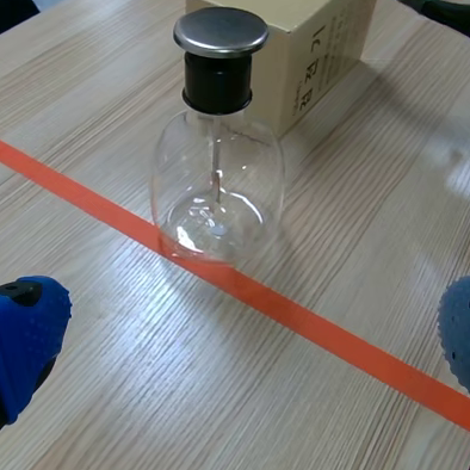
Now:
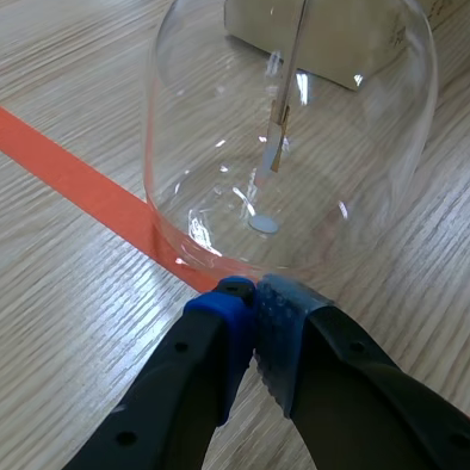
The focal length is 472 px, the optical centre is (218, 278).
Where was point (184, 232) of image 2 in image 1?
[175, 239]
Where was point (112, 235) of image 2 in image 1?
[137, 244]
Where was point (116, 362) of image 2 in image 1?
[147, 305]
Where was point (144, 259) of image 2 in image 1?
[156, 255]
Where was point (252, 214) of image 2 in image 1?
[212, 225]
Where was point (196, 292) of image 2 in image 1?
[184, 270]
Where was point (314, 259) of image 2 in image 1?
[245, 247]
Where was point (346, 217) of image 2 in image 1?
[262, 223]
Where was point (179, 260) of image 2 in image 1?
[174, 254]
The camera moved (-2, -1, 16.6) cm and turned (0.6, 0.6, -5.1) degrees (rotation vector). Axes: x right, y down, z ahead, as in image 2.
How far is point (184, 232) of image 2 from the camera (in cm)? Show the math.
Same point in image 1: (175, 239)
Lens distortion: small
Corrected for the turn = (175, 239) rotated by (-0.6, -0.6, 5.1) degrees = (173, 240)
Disparity in x = 173 - 184 = -11 px
Pixels from centre = 173 - 218 = -45 px
Depth = (focal length × move right - pixels from centre × move ahead) / disparity = (472 × (-2) - (-45) × 16.6) / (-11) = (-944 - (-747)) / (-11) = -197 / (-11) = 17.9 cm
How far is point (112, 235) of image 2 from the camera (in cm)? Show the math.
Same point in image 1: (137, 244)
Lens distortion: small
Corrected for the turn = (137, 244) rotated by (-0.6, -0.6, 5.1) degrees = (135, 242)
Disparity in x = 135 - 112 = 23 px
Pixels from centre = 135 - 218 = -83 px
Depth = (focal length × move right - pixels from centre × move ahead) / disparity = (472 × (-2) - (-83) × 16.6) / 23 = (-944 - (-1377.8)) / 23 = 433.8 / 23 = 18.9 cm
